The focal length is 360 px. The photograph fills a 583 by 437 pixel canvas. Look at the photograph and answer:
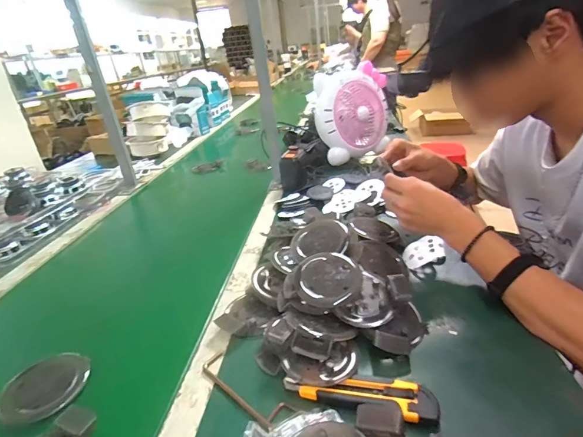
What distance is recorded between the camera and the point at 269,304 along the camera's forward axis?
512 mm

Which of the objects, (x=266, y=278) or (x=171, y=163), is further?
(x=171, y=163)

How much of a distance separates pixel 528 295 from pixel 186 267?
904 millimetres

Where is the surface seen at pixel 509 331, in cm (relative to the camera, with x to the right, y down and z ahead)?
(27.2, 14.2, 43.7)

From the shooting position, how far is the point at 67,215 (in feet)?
2.96

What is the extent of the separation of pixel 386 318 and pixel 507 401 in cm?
14.6

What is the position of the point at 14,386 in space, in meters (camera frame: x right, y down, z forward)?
(-0.317, 0.193, 0.428)

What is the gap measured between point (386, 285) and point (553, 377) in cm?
20.0

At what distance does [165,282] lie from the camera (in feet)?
3.46

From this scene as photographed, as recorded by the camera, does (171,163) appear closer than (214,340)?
No

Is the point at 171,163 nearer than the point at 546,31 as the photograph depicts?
No

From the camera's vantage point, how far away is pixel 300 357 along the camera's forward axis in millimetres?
405

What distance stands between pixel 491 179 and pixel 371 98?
0.42 metres

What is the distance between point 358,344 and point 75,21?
94.3 centimetres

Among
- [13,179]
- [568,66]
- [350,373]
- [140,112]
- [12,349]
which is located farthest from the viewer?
[140,112]

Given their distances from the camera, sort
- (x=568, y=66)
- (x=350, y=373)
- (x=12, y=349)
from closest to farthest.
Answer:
1. (x=350, y=373)
2. (x=568, y=66)
3. (x=12, y=349)

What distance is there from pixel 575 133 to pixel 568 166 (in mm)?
52

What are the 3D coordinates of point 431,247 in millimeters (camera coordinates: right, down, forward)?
(239, 50, 604)

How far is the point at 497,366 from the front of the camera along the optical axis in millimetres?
397

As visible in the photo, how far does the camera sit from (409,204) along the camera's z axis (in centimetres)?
52.4

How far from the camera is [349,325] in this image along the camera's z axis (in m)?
0.44

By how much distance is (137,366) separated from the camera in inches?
36.50

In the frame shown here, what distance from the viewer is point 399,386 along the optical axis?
1.204ft
